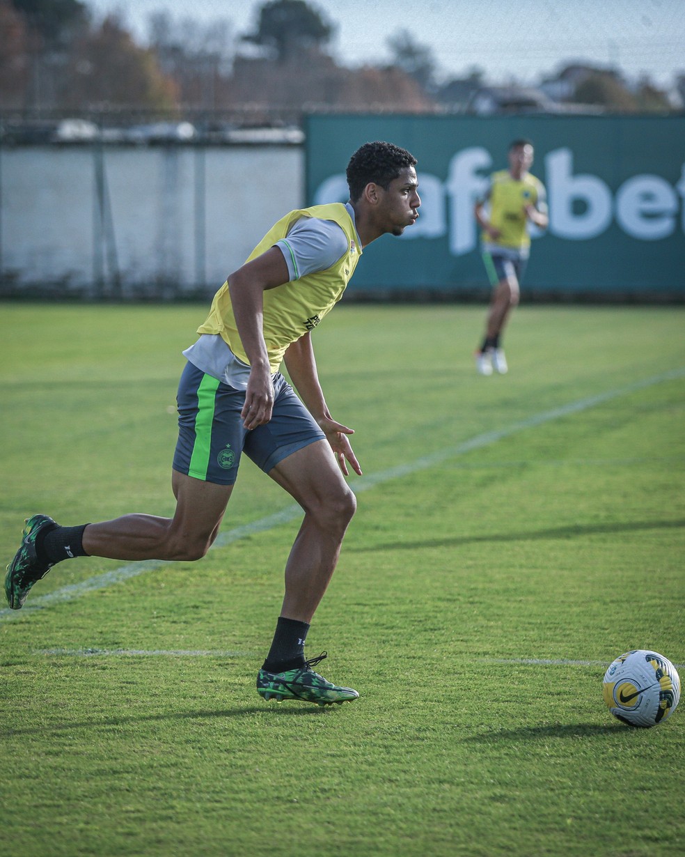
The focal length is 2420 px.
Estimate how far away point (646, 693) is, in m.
7.77
